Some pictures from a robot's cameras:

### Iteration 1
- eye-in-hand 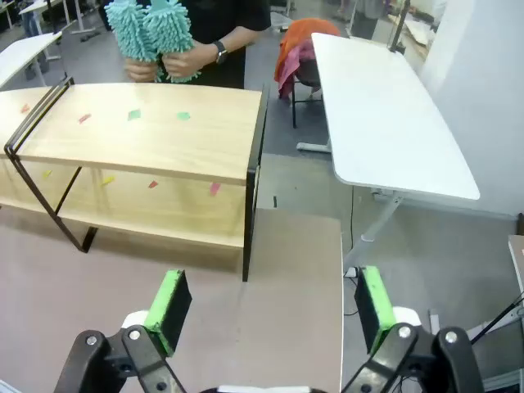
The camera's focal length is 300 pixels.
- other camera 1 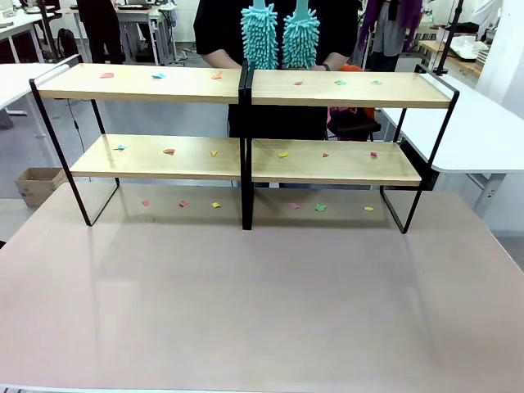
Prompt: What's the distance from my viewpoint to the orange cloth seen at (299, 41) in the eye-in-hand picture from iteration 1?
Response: Depth: 1.964 m.

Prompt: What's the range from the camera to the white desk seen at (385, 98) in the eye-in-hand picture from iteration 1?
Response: The depth is 1.150 m.


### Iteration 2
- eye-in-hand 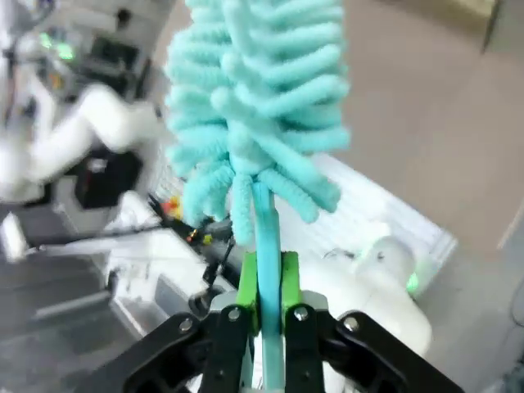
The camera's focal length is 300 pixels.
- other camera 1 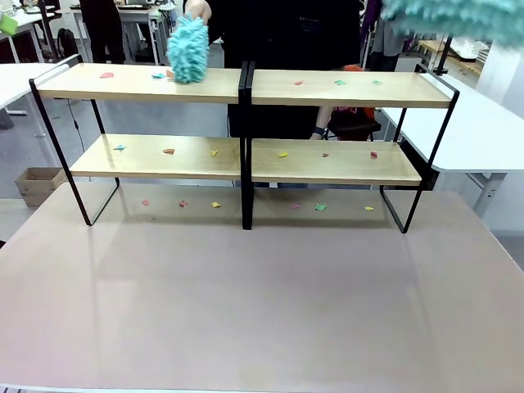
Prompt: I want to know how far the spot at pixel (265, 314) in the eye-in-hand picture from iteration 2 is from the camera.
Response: Approximately 0.118 m.

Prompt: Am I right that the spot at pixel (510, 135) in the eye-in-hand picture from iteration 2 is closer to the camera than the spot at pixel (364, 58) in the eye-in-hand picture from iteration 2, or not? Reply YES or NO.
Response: YES


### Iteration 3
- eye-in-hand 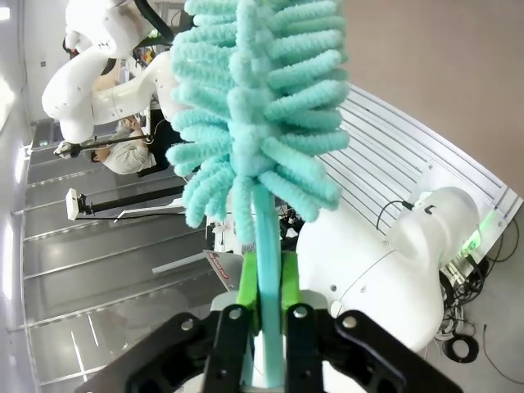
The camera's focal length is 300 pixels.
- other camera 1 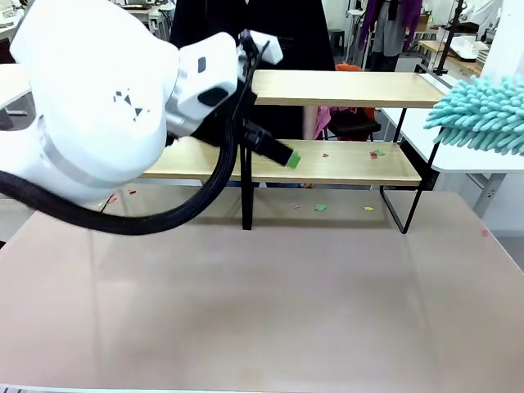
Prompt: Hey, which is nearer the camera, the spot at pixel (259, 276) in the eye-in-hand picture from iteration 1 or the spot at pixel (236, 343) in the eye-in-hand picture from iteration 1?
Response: It's the spot at pixel (236, 343) in the eye-in-hand picture from iteration 1.

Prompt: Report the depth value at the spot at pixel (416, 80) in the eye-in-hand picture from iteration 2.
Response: Around 0.531 m.

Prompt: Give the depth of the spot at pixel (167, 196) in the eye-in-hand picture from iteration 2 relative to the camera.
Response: Around 1.146 m.

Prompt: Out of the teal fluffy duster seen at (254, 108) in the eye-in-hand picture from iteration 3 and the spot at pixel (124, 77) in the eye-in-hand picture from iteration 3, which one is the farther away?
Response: The spot at pixel (124, 77) in the eye-in-hand picture from iteration 3, by depth.

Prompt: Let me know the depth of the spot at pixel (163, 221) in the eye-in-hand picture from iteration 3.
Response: Somewhere near 3.597 m.

